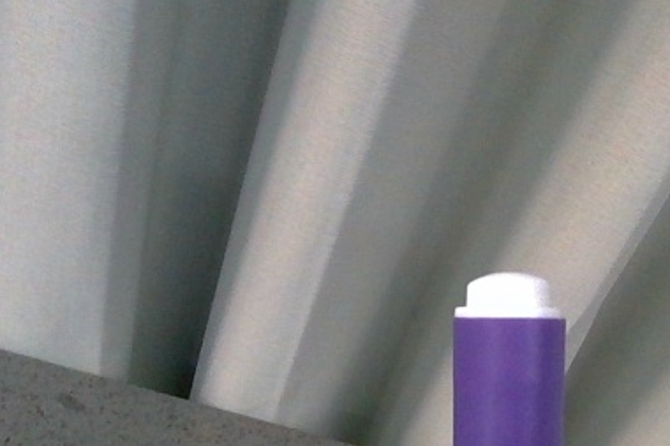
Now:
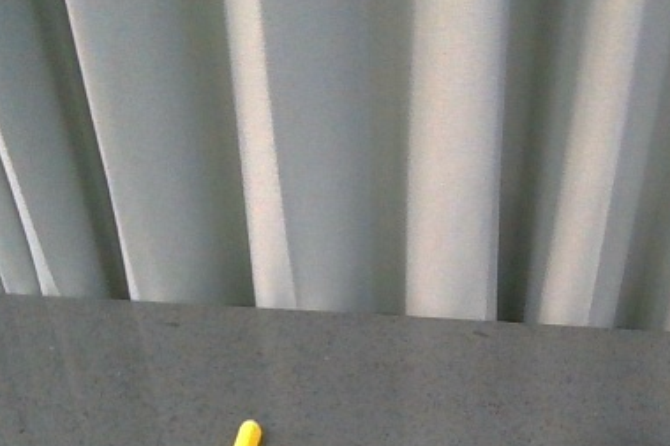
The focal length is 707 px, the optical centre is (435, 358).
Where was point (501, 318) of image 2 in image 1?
[143, 375]
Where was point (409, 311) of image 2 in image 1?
out of view
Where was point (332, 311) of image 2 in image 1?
out of view
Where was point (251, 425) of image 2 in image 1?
out of view
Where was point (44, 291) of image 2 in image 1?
out of view
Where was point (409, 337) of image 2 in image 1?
out of view
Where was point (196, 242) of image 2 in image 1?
out of view
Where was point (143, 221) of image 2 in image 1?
out of view
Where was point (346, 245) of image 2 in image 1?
out of view
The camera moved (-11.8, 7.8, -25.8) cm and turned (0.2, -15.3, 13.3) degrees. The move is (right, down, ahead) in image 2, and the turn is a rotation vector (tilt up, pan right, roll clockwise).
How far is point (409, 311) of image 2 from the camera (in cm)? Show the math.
Same point in image 1: out of view, so can't triangulate
Depth by eye ≈ 69.1 cm
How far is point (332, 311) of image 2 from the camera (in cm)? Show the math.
Same point in image 1: out of view, so can't triangulate
Depth by eye ≈ 68.7 cm
